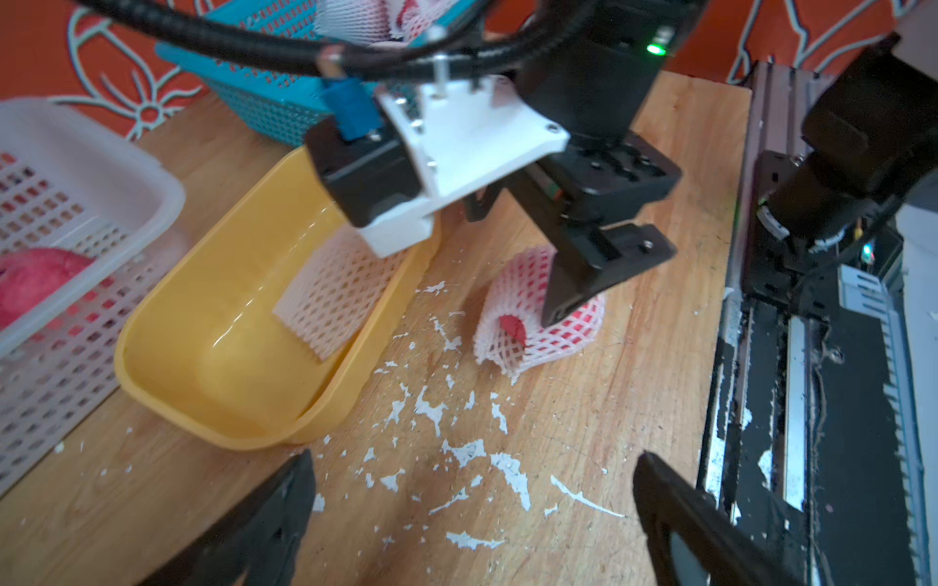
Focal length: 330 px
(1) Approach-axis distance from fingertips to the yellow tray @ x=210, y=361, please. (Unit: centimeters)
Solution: Around 15.2 cm
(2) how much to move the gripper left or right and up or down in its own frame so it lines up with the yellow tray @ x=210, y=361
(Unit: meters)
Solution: Left: 0.218 m, down: 0.088 m
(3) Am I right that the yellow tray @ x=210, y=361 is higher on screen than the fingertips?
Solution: Yes
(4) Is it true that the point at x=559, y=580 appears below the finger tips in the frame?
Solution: Yes
